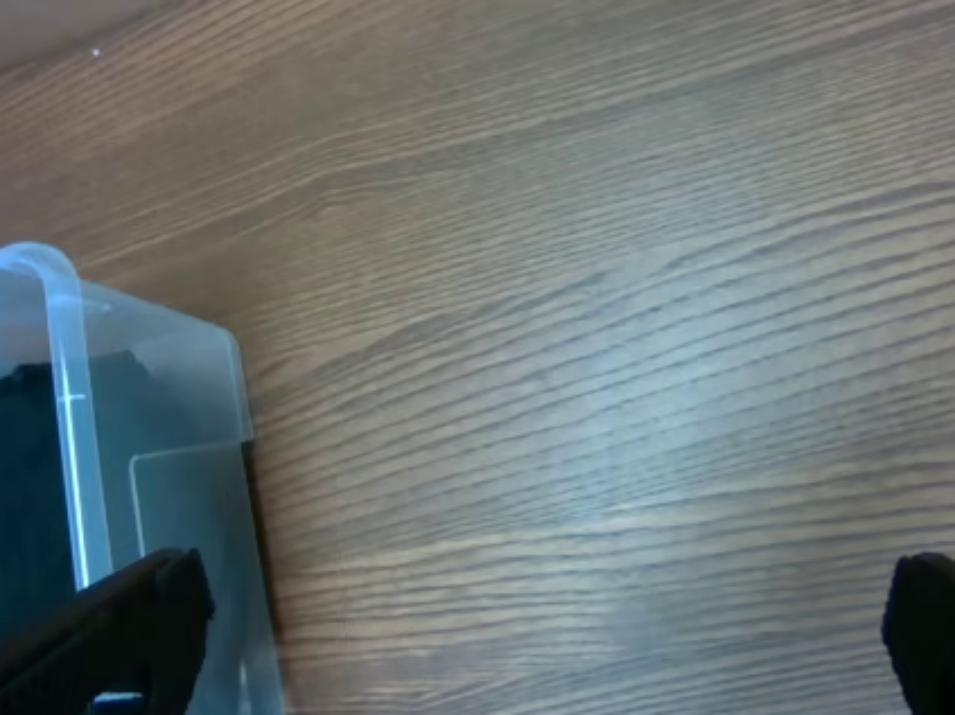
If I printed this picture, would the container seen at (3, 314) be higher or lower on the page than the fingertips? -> Higher.
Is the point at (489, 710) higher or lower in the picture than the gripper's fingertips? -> Lower.
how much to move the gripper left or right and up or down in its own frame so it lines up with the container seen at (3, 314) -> Left 26.4 cm, down 7.1 cm.
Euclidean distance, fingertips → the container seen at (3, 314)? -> 36.8 cm.
